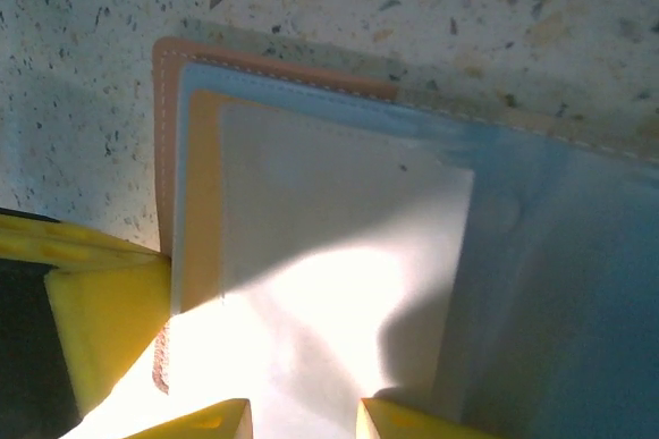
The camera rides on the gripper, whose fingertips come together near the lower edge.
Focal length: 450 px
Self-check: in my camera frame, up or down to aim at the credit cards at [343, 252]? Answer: Up
